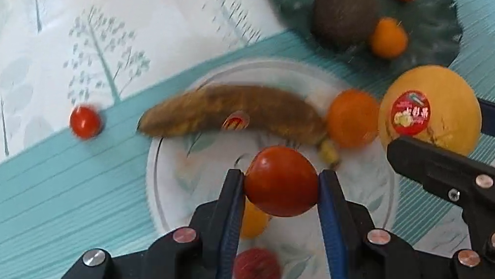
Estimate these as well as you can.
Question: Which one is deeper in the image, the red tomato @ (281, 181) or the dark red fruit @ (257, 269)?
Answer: the dark red fruit

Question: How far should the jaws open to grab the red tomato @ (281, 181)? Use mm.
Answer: Maybe 29 millimetres.

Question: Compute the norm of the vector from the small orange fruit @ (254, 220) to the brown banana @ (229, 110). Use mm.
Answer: About 78 millimetres.

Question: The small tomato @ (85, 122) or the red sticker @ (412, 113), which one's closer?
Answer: That would be the red sticker.

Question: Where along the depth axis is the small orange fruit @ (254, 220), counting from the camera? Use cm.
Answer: Roughly 18.8 centimetres.

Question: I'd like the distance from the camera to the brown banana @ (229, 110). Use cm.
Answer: I'd say 21.4 centimetres.

